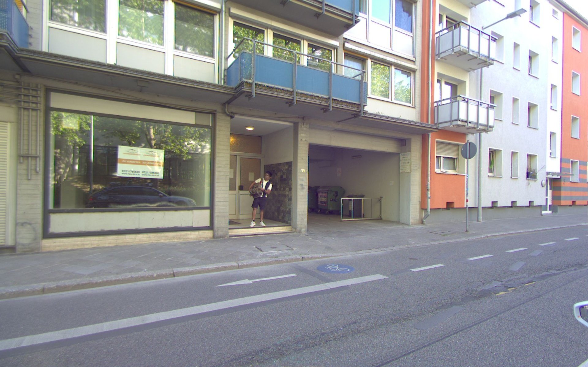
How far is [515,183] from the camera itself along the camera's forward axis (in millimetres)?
16068

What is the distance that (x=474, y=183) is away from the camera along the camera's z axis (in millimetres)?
14174

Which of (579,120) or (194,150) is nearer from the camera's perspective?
(194,150)

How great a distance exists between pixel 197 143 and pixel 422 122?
25.7 feet

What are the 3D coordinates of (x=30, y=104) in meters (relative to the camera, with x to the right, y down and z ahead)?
(-5.43, -1.59, 6.16)

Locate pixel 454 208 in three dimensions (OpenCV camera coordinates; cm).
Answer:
(724, 99, 1375)

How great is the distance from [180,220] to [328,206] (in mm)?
8780

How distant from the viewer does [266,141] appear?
11275mm

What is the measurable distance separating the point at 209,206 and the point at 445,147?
421 inches

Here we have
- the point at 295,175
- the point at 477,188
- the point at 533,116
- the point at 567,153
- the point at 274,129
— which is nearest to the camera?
the point at 295,175

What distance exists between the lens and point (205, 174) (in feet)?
28.5

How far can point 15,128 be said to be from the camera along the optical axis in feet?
20.0

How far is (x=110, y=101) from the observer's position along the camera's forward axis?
7.01m

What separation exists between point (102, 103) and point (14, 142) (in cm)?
179

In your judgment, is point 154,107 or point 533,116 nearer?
point 154,107

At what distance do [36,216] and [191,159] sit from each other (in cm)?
446

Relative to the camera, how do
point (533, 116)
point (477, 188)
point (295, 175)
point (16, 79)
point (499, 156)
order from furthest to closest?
point (533, 116)
point (499, 156)
point (477, 188)
point (295, 175)
point (16, 79)

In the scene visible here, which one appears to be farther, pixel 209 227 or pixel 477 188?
pixel 477 188

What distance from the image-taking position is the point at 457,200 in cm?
1351

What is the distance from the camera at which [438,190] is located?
12779mm

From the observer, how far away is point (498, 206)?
15.6 metres

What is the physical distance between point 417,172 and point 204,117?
28.4 feet

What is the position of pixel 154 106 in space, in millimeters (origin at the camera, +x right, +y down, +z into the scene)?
(-3499, -1878, 7457)
